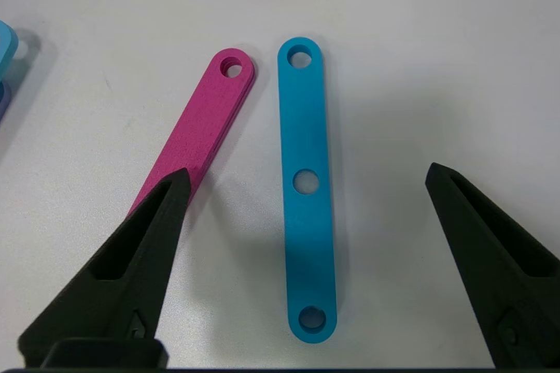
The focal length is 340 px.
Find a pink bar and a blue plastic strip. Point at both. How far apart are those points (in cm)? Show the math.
Pink bar: pixel (195, 139), depth ≈ 13.4 cm
Blue plastic strip: pixel (308, 215), depth ≈ 12.7 cm
Difference across the image ≈ 5.3 cm
Depth difference = 13.4 − 12.7 = 0.7 cm
Distance = √(difference across the image² + depth difference²) = √(5.3² + 0.7²) = 5.3 cm
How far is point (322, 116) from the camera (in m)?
0.132
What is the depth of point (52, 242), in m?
0.138
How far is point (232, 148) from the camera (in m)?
0.140
